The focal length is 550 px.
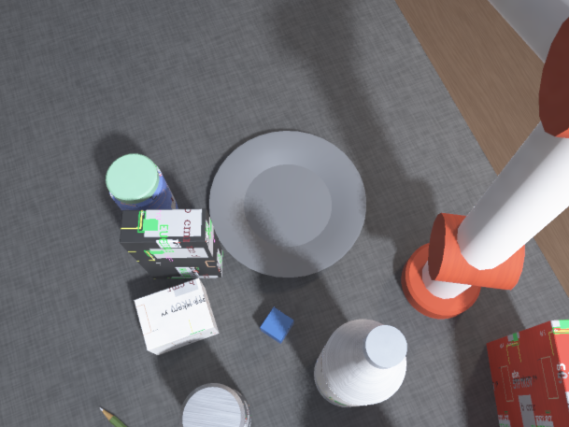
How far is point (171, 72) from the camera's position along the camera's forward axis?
83.4 centimetres

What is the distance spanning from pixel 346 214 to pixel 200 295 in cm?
22.3

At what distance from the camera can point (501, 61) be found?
1.861 meters

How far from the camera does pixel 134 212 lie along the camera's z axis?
23.01 inches

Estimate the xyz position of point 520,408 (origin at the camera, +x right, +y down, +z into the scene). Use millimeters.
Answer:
(257, 212, 601)

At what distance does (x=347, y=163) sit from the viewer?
763 millimetres

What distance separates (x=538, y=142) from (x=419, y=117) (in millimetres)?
443

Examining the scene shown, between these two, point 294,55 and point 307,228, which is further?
point 294,55

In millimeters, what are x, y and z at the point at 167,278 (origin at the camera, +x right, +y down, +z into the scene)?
(-153, 85, 726)

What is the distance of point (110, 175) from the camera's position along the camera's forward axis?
25.17 inches

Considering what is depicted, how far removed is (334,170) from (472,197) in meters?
0.195

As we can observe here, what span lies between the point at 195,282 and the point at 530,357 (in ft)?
1.243

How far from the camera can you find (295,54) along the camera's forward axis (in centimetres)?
84.5

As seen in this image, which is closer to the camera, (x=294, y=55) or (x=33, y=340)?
(x=33, y=340)

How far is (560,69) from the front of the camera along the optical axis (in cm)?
32.6

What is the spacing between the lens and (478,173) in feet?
2.548

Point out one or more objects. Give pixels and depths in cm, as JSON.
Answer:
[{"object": "can", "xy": [214, 418], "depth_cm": 55.3}, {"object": "box", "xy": [173, 243], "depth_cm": 57.8}, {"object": "jar", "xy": [138, 184], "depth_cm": 63.5}, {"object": "bottle", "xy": [361, 363], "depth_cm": 44.3}]
